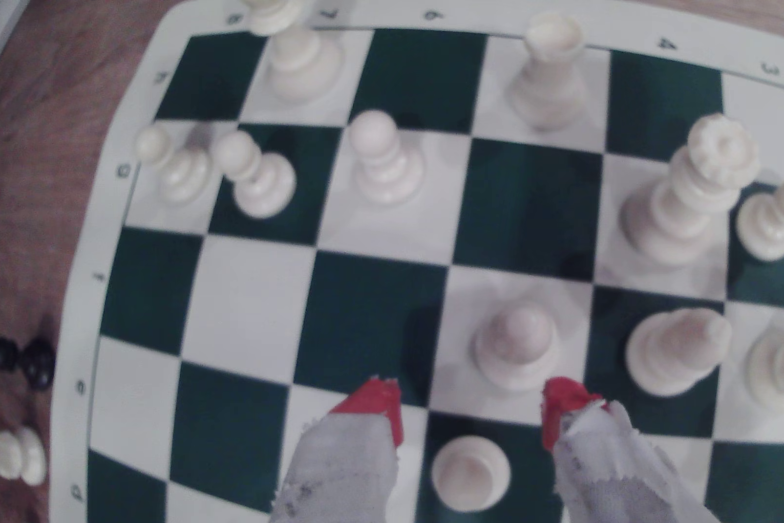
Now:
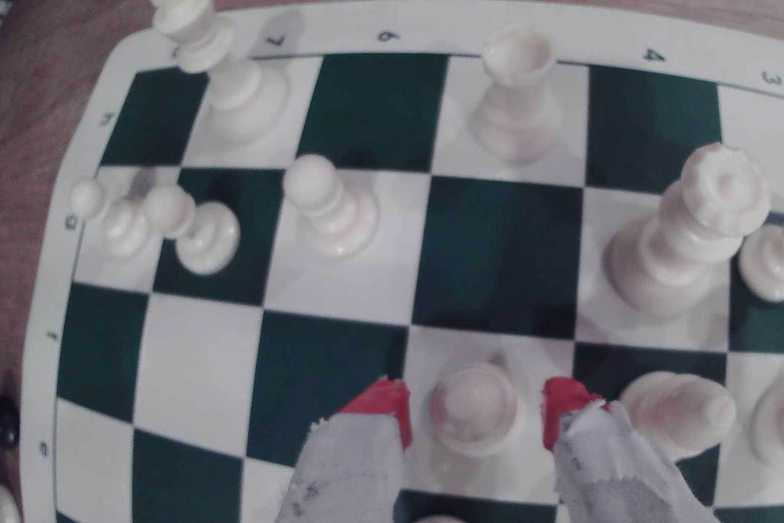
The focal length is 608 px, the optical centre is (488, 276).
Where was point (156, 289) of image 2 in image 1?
[211, 231]
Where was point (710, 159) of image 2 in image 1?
[712, 126]
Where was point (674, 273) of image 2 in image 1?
[680, 226]
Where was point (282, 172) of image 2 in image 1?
[337, 129]
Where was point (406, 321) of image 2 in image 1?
[447, 262]
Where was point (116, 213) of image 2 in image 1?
[177, 160]
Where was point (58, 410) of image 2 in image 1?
[101, 348]
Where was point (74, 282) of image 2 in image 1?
[125, 226]
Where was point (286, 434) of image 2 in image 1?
[332, 362]
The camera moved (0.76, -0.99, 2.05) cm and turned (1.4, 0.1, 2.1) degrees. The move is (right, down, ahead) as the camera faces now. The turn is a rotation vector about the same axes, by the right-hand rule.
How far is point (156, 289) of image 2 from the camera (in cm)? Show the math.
Match in image 1: (211, 231)
Lens distortion: too large to triangulate
Estimated depth ≈ 14.0 cm
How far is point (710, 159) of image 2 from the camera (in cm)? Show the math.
Match in image 1: (712, 126)
Lens distortion: too large to triangulate
Estimated depth ≈ 9.0 cm
